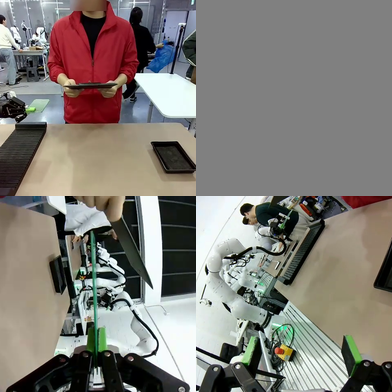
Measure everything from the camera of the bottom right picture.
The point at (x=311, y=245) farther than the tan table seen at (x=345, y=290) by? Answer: 16.2 inches
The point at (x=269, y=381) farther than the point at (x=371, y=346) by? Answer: 18.3 inches
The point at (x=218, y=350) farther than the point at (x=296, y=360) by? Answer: 99.0 inches
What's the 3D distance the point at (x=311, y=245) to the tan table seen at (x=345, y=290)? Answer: 19.9 inches
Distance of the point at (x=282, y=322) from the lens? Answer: 40.4 inches
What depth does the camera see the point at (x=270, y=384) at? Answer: 29.0 inches
